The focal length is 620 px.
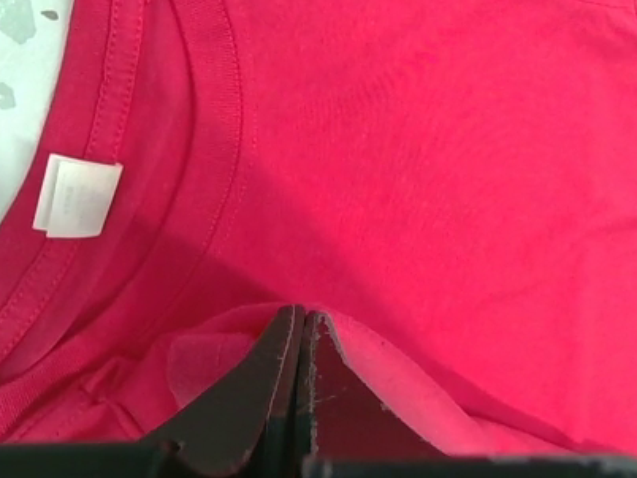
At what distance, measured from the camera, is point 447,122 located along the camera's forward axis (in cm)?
28.4

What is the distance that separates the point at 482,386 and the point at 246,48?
212 millimetres

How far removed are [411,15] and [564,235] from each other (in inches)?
5.83

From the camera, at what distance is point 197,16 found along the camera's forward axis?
0.222 m

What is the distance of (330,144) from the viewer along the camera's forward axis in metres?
0.259

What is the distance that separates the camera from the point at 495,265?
313 mm

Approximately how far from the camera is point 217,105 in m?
0.234

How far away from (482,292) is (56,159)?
0.209m

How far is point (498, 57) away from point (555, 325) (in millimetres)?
151

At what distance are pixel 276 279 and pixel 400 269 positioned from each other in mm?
62

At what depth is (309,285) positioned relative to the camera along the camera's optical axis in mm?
269

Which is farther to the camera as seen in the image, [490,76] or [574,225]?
[574,225]

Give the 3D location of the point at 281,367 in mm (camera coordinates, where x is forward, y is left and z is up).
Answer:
(104, 6, -22)

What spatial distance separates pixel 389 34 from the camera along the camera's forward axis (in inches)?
10.29

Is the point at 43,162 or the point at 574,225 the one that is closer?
the point at 43,162

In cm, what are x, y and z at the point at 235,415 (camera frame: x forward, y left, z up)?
(8.6, 1.1, -2.4)

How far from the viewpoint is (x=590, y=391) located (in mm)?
366

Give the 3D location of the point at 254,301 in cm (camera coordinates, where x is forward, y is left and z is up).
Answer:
(25.9, 2.7, -2.6)

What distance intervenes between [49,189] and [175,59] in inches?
2.52

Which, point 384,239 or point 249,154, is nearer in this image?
point 249,154

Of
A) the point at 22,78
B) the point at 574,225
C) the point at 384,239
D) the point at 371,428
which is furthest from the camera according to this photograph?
the point at 574,225

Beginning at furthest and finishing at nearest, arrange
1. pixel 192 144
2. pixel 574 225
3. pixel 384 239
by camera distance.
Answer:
pixel 574 225, pixel 384 239, pixel 192 144

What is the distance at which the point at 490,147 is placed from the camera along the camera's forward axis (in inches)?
11.72
